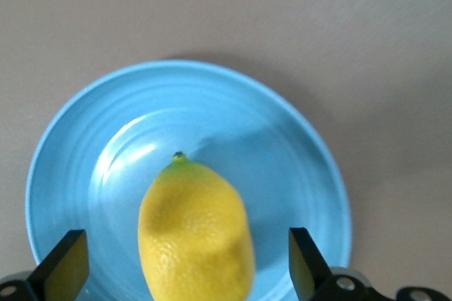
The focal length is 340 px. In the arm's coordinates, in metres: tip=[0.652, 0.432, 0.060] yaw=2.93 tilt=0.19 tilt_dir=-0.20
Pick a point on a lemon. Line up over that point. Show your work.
Lemon: at (195, 239)
Spot straight below the gripper: (189, 233)
Error right in the picture ≈ 0.004 m
Error up in the picture ≈ -0.002 m
Picture right, in the arm's axes = (cos(yaw), sin(yaw)) = (cos(2.93), sin(2.93)) = (-0.978, 0.210)
Picture up, in the arm's axes = (-sin(yaw), cos(yaw)) = (-0.210, -0.978)
Move = error right × picture right + error up × picture up = 0.004 × (-0.978, 0.210) + (-0.002) × (-0.210, -0.978) = (-0.003, 0.003) m
New position = tip + move = (0.652, 0.432) + (-0.003, 0.003) = (0.649, 0.435) m
Distance to move = √((-0.003)² + 0.003²) = 0.004 m
Lined up before moving (within 0.02 m)? 0.004 < 0.02, so yes
